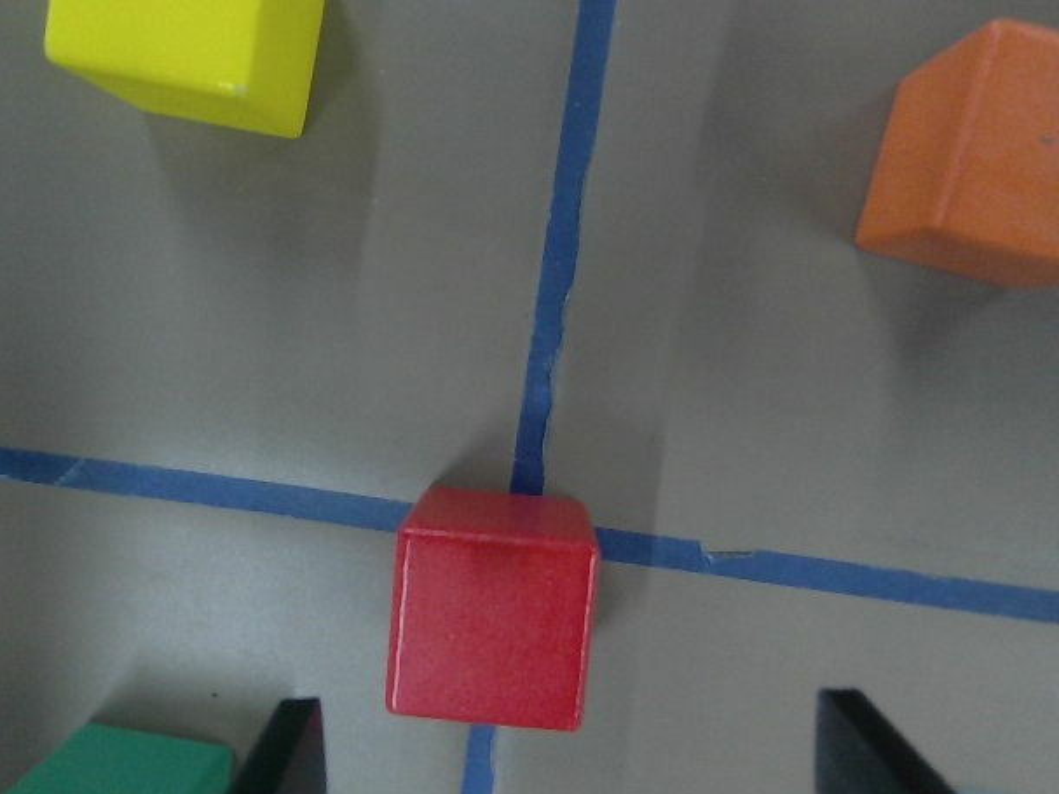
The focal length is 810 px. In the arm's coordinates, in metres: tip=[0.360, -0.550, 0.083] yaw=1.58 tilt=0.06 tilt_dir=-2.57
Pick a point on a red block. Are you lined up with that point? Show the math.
Red block: at (494, 568)
Spot straight below the gripper: (558, 648)
Error right in the picture ≈ -0.015 m
Error up in the picture ≈ 0.020 m
Picture right, in the arm's axes = (cos(yaw), sin(yaw)) = (cos(1.58), sin(1.58)) = (-0.009, 1.000)
Picture up, in the arm's axes = (-sin(yaw), cos(yaw)) = (-1.000, -0.009)
Move = error right · picture right + error up · picture up = -0.015 · (-0.009, 1.000) + 0.020 · (-1.000, -0.009) = (-0.020, -0.015) m
Target = tip + move = (0.360, -0.550) + (-0.020, -0.015) = (0.340, -0.565) m
Length of the move = √((-0.020)² + (-0.015)²) = 0.025 m
Lined up (within 0.02 m)? 0.025 ≥ 0.02, so no
